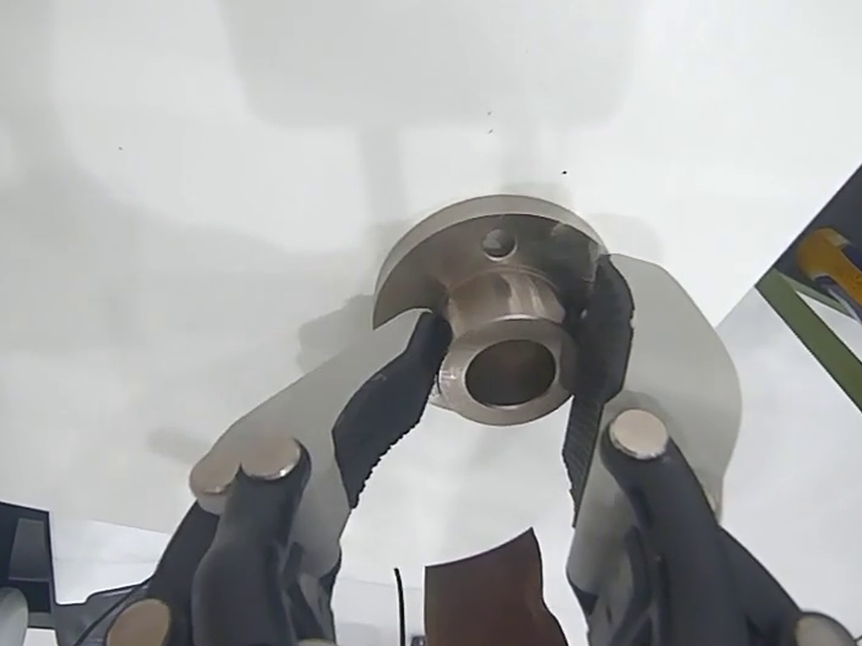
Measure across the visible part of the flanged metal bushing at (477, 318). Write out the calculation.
True size ≈ 4.4 cm
Opposite edges: (458, 411), (504, 196)
Size in pixels = √((504 - 458)² + (411 - 196)²) = 220 px
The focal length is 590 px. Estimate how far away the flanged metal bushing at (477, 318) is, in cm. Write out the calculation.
Distance = focal length × true size / size in pixels = 590 × 4.4 / 220 = 11.8 cm
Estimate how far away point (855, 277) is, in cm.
70.5
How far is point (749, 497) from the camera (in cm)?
136.6
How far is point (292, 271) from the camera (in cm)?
12.3
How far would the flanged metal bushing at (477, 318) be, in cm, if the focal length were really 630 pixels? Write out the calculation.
Distance = focal length × true size / size in pixels = 630 × 4.4 / 220 = 12.6 cm
